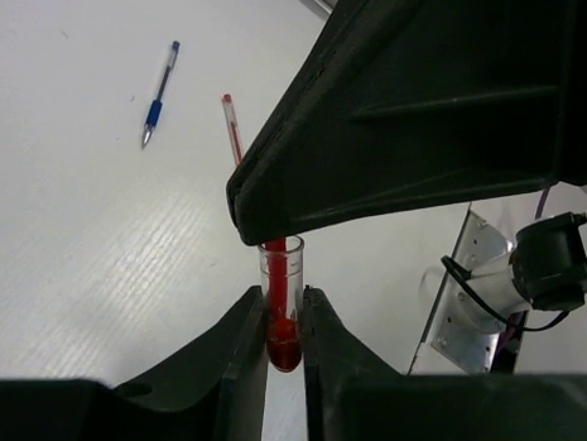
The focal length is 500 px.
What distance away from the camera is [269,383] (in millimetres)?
444

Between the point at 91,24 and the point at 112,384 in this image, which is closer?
the point at 112,384

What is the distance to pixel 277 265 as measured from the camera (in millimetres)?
118

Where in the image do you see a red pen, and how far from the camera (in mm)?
(232,123), 536 mm

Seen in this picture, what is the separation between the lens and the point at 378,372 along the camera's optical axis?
82 mm

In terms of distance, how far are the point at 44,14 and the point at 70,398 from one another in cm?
55.4

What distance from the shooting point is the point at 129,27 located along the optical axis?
0.53 meters

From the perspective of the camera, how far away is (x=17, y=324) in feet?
1.24

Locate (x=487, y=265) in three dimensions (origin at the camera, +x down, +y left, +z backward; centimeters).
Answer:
(5.2, -22.1, -55.3)

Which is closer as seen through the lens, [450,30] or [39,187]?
[450,30]

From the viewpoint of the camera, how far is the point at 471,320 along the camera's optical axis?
558 mm

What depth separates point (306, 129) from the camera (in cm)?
10.9

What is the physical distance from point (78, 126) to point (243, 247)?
0.615 ft

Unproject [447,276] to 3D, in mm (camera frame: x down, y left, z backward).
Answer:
(66, -184, -584)

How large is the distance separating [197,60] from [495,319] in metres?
0.44

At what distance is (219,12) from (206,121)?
6.25 inches

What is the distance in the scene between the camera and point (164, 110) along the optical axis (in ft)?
1.67

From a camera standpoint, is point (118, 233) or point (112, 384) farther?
point (118, 233)
